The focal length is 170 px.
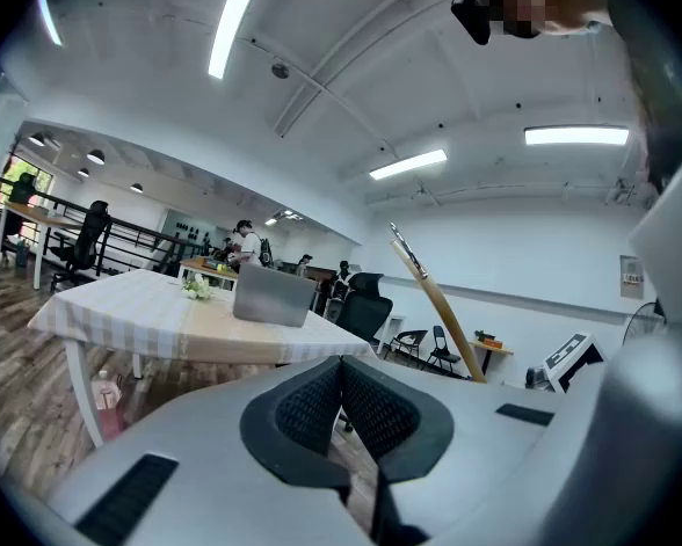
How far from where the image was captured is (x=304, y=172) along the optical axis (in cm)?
341.8

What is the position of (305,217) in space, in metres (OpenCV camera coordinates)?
(-0.766, -1.210, 3.663)

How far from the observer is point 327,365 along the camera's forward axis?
9.5cm

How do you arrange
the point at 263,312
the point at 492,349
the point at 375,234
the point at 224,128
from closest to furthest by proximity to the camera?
the point at 263,312 → the point at 492,349 → the point at 224,128 → the point at 375,234

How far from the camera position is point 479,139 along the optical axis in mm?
1842

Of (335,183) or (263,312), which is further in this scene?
(335,183)

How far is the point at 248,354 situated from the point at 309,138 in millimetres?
3831

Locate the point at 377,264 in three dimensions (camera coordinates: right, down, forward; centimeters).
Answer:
(90.1, -20.0, 427.1)

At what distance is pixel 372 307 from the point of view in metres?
1.330

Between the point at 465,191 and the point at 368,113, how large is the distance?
2281mm

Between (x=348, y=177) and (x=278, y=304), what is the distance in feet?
12.309

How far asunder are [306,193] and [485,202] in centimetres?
369.0

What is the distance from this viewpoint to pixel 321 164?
361.9cm

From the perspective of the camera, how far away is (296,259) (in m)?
5.717

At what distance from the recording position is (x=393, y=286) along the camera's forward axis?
387.0 centimetres

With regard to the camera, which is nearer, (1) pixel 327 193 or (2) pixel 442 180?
(2) pixel 442 180

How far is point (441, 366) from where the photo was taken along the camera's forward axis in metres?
2.596

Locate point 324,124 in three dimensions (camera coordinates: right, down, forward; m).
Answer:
(-0.293, -2.638, 2.555)

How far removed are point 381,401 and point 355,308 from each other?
1400 millimetres

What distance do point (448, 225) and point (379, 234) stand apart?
5.558 ft

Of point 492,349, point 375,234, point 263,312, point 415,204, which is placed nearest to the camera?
point 263,312

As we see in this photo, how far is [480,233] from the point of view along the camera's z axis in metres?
2.780

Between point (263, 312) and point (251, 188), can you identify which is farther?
point (251, 188)
